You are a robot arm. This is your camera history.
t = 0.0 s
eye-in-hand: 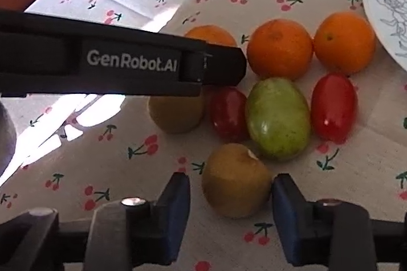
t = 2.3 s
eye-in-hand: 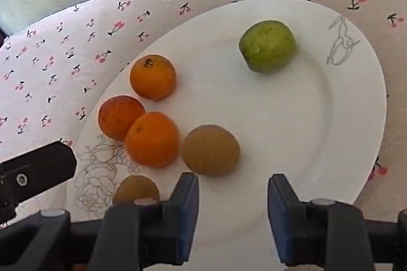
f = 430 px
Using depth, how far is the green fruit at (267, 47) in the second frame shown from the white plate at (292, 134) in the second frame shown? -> About 5.3 cm
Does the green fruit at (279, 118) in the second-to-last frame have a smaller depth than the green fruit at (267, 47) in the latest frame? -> Yes
